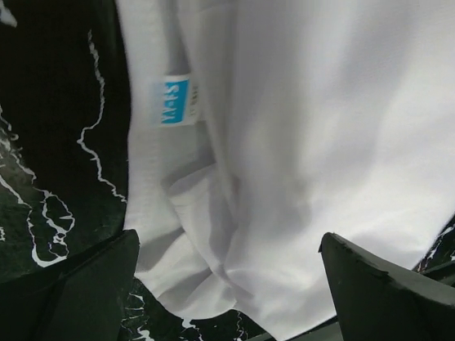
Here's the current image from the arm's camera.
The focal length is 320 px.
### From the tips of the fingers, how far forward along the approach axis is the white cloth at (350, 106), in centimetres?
2.6

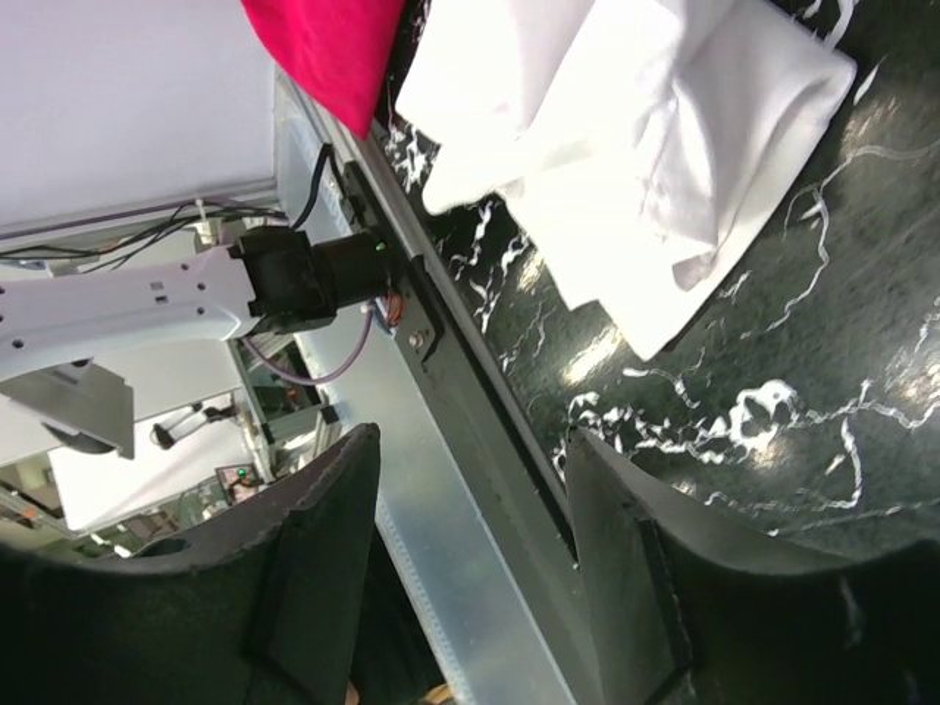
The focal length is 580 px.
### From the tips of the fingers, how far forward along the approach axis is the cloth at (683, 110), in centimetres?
9.6

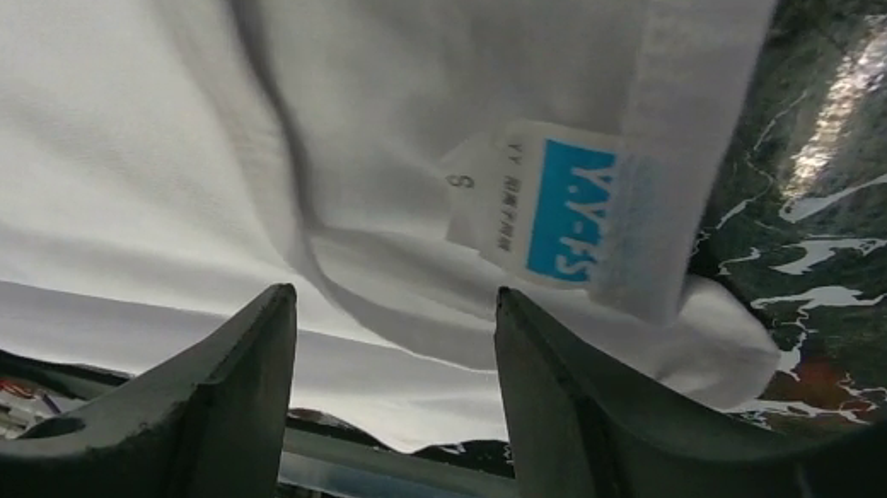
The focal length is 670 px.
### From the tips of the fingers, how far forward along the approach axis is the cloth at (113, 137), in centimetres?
2.5

